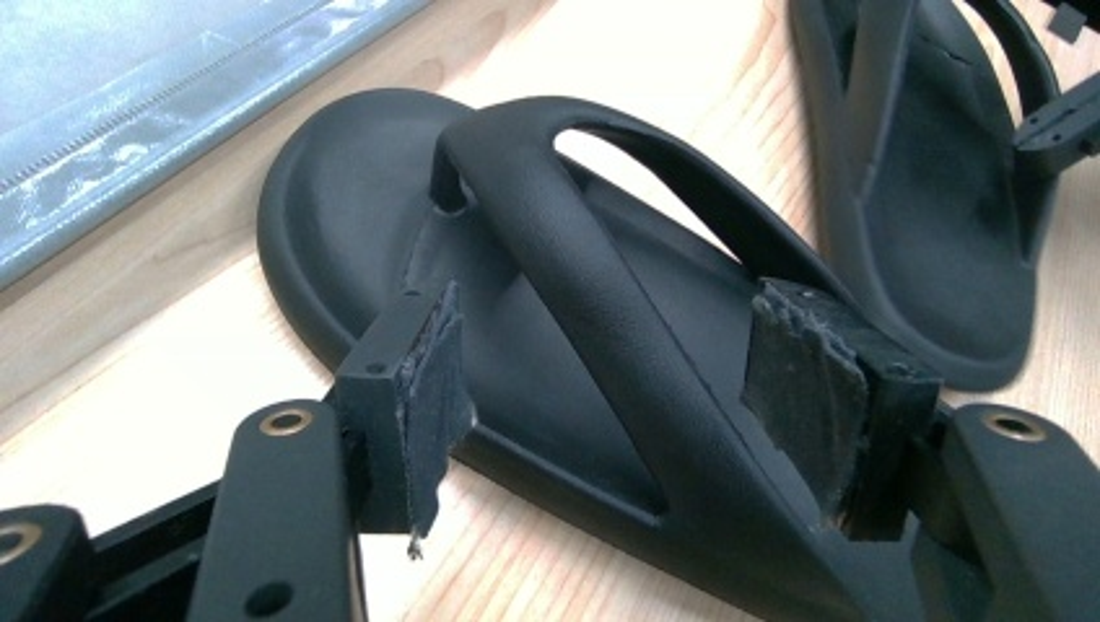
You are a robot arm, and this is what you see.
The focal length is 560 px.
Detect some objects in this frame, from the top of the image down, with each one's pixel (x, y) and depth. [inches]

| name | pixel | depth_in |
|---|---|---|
| black flip-flop | [932, 213] | 10.0 |
| black flip-flop | [605, 345] | 5.7 |

